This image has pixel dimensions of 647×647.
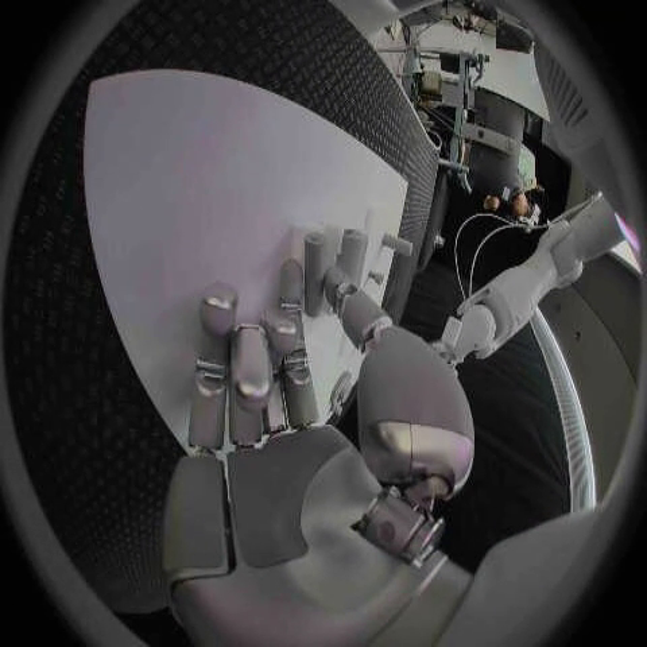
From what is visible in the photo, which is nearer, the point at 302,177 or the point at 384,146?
the point at 302,177

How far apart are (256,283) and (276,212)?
3.9 centimetres

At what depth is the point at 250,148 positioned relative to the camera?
76 millimetres

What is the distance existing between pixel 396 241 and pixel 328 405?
253 mm

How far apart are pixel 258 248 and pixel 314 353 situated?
13.0cm

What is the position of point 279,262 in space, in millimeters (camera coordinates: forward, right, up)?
(123, -27, 34)

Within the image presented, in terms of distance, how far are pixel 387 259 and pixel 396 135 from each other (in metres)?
0.168

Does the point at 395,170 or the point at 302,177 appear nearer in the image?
the point at 302,177

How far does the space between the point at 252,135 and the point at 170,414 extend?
0.466ft

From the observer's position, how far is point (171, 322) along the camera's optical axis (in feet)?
0.251

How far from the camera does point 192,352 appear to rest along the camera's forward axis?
91mm

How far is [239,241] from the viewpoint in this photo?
9.3 cm

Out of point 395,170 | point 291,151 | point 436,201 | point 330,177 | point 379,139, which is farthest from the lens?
point 436,201

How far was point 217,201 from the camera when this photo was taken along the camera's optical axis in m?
0.075

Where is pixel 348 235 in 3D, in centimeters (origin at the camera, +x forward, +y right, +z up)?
(13.9, 2.4, 5.6)

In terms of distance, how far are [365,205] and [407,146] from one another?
6.54 inches

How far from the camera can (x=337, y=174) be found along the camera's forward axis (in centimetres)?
13.2

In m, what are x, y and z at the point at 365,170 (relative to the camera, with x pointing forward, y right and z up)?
(0.160, 0.049, 0.126)

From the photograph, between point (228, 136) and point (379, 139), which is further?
point (379, 139)

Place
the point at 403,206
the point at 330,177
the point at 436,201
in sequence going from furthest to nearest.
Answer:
the point at 436,201 > the point at 403,206 > the point at 330,177

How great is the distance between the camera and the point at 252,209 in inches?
3.63

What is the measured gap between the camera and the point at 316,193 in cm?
12.3

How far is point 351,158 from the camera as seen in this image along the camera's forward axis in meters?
0.137
